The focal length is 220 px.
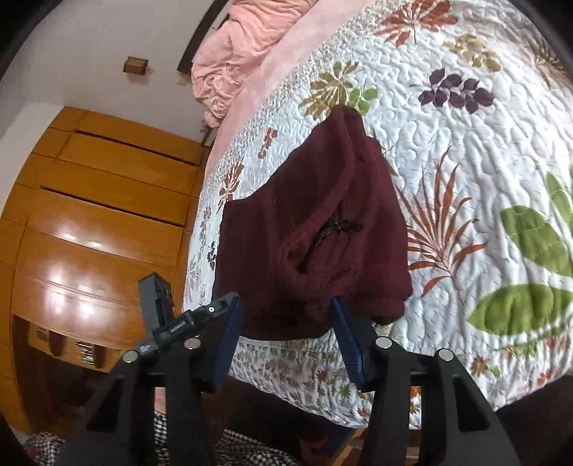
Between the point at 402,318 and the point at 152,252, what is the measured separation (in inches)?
81.51

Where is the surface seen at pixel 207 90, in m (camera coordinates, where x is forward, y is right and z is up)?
(1.100, -0.499, 0.990)

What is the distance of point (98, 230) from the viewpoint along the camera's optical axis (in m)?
1.433

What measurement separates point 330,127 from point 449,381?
19.7 cm

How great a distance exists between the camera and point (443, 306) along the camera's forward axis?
0.389 ft

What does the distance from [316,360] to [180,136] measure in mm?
2827

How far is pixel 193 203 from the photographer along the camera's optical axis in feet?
7.044

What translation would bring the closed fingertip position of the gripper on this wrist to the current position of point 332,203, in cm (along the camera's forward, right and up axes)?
(1.5, 3.1, 6.4)

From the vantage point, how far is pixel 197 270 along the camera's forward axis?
2.261 feet

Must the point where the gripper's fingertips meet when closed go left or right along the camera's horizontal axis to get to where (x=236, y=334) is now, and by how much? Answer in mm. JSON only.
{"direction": "left", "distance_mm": 24}

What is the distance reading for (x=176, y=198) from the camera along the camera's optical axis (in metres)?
2.043

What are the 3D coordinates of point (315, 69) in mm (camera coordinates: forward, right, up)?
(356, 64, 371)

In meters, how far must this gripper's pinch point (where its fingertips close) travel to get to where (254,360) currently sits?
0.211

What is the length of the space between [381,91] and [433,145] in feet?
0.384

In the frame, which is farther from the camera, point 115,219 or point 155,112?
point 155,112

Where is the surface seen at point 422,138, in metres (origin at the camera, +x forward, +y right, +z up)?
(0.157, 0.127, 0.097)

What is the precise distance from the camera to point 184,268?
1.924 m

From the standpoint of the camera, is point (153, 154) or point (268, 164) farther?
point (153, 154)

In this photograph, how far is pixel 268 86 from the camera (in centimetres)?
61.5

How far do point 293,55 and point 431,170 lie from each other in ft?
2.227

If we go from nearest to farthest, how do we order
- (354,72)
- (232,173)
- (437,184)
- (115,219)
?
(437,184)
(354,72)
(232,173)
(115,219)

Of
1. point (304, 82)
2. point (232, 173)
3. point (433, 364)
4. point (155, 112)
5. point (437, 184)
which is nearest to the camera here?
point (433, 364)

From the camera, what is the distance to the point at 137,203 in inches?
69.07

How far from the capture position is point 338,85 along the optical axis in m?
0.278

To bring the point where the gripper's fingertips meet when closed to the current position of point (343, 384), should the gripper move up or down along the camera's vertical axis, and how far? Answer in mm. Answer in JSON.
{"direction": "down", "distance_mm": 86}

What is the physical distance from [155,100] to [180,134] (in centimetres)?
57.8

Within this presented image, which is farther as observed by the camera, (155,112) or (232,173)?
(155,112)
